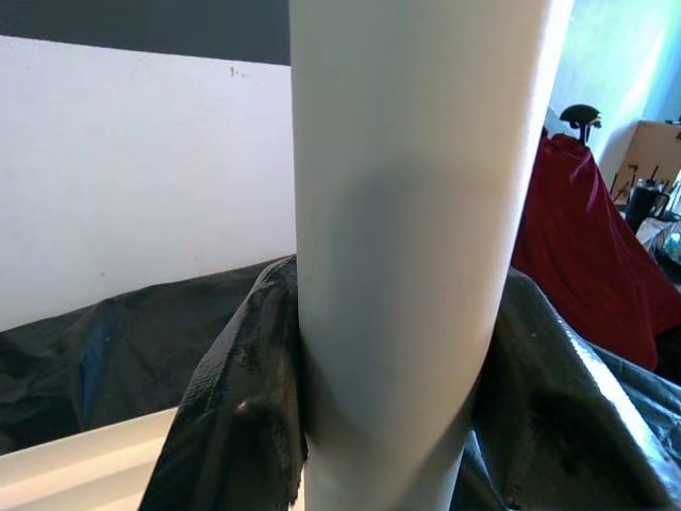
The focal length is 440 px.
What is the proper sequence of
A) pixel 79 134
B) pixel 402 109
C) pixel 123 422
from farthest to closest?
pixel 79 134 → pixel 123 422 → pixel 402 109

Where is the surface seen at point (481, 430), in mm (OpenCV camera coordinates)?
(22, 29, 71)

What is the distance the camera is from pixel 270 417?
0.186ft

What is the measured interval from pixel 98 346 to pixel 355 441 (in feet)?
1.809

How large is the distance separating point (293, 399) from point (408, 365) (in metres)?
0.018

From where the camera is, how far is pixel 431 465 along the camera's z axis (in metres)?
0.072

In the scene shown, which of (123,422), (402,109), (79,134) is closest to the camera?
(402,109)

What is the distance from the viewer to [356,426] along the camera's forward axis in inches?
2.66

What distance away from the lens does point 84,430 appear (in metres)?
0.411

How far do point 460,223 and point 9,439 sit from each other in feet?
1.630

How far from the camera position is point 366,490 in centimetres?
7.3

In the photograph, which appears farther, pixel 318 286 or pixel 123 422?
pixel 123 422

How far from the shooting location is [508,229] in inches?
2.36

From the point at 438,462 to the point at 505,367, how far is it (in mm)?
22

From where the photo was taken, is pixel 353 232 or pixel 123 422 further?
pixel 123 422

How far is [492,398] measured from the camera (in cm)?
6.7

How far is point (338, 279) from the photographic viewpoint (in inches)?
2.36

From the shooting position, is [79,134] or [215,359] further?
[79,134]

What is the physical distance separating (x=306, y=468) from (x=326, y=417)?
0.051 feet

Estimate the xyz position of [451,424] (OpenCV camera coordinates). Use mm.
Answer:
(17, 27, 69)

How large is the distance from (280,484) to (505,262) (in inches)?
1.79

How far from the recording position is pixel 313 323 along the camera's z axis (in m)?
0.066

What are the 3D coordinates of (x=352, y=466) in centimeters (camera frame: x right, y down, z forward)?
(0.1, 3.5, 7.1)
